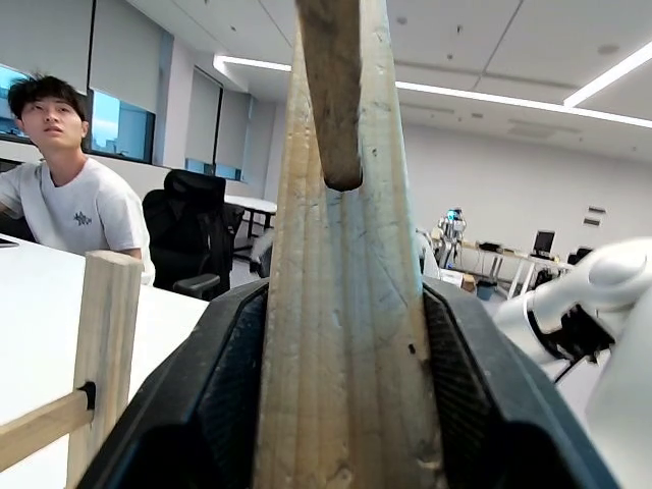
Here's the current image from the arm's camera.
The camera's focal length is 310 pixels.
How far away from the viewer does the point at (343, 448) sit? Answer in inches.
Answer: 2.6 in
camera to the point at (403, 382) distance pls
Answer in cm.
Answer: 7.0 cm
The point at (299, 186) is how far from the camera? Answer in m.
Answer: 0.095 m
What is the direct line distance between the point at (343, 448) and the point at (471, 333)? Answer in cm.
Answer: 3.7 cm
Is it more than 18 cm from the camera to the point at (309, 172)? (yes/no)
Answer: no
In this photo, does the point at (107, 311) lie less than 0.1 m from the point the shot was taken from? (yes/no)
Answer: no
